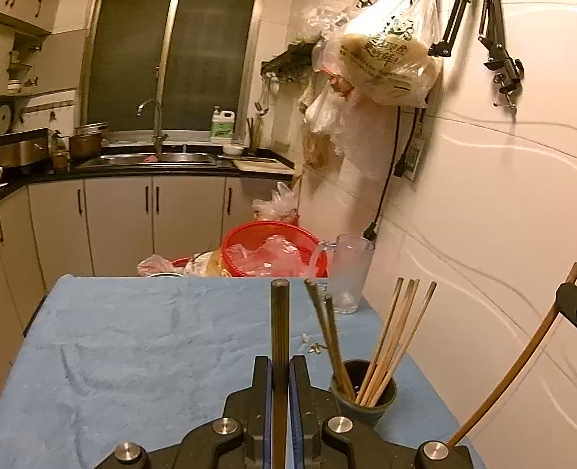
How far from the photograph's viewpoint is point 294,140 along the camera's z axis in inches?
62.54

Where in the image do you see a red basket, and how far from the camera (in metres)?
(269, 252), 0.877 metres

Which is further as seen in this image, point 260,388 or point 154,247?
point 154,247

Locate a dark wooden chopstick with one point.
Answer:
[279,393]

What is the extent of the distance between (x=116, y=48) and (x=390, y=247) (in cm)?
207.1

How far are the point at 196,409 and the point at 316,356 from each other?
0.225 meters

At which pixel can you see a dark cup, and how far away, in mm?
(363, 393), 346 mm

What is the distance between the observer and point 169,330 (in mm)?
493

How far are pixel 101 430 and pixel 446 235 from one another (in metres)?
0.710

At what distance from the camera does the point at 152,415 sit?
32.8cm

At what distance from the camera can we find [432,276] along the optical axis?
0.645m

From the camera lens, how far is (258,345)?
50.0 cm

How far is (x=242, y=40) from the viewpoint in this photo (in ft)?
6.039

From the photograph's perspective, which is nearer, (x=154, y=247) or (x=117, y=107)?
(x=154, y=247)

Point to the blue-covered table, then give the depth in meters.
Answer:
[133, 343], 0.444 meters

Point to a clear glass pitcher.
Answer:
(349, 271)

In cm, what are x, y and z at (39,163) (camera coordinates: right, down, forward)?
(-128.5, -44.1, 122.8)

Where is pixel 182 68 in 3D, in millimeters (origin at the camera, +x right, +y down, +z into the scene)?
(-682, -1149, 1810)

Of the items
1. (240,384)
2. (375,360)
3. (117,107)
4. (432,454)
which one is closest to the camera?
(432,454)

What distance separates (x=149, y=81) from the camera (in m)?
1.760

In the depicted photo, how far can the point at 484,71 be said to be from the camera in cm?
47.9

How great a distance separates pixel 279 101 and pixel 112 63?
1.161 meters
